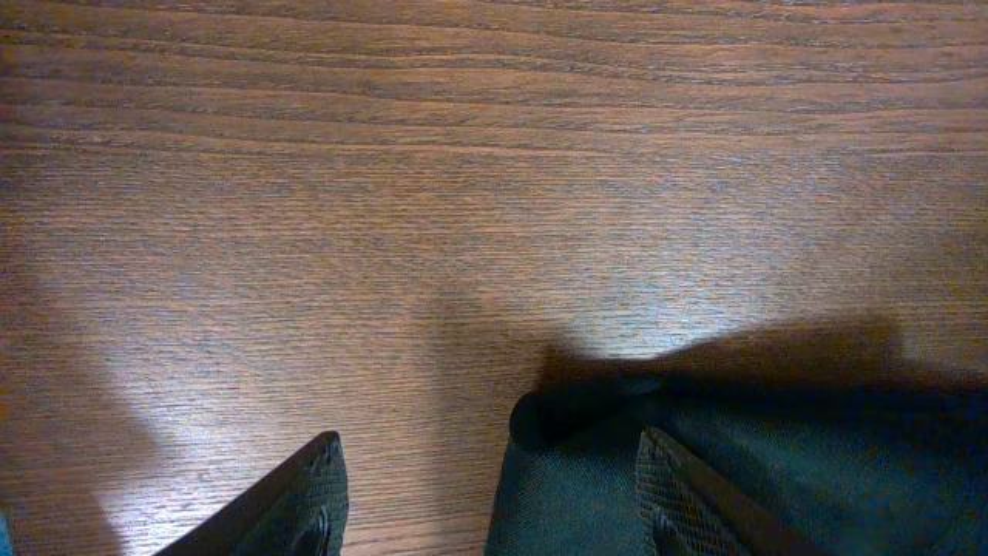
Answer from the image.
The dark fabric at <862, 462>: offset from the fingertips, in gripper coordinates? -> Shift 0.138 m to the right, 0.071 m down and 0.066 m forward.
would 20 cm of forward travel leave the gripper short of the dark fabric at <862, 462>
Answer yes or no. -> no
